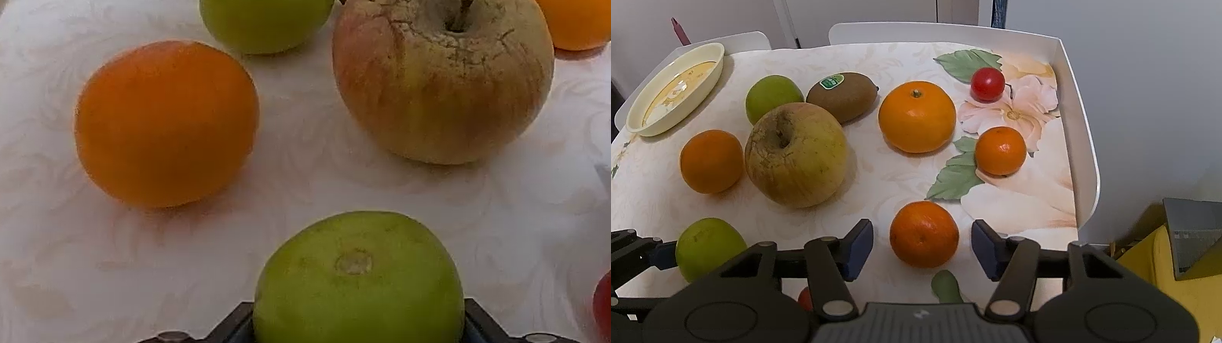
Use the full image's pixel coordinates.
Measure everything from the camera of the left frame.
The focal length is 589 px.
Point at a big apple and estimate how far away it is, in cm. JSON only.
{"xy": [440, 57], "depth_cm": 16.5}
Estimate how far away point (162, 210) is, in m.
0.193
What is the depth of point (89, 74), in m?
0.235
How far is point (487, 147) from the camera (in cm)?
18.1
